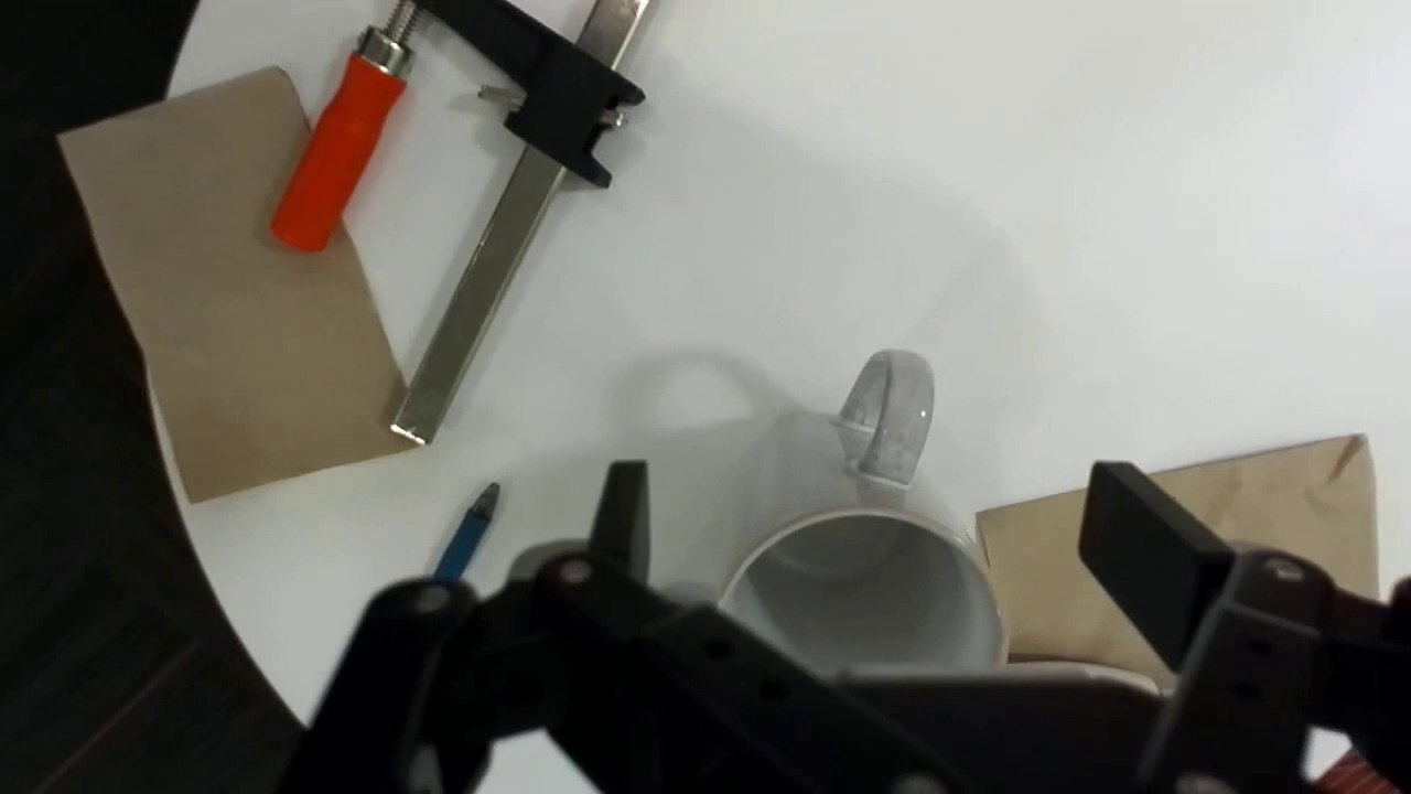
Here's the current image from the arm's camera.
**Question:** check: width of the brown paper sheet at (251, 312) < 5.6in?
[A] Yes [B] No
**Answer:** [A]

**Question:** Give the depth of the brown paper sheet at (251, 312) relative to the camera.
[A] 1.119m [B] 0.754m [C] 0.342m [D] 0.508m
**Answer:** [C]

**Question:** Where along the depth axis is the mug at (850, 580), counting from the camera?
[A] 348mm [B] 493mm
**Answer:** [A]

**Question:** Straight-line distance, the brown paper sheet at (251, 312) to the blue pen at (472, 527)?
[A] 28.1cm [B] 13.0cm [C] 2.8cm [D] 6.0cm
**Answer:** [B]

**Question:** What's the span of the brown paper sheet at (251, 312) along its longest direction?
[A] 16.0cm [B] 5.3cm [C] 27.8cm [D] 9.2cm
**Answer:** [A]

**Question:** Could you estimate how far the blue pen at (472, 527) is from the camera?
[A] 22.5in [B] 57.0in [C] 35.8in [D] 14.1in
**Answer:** [D]

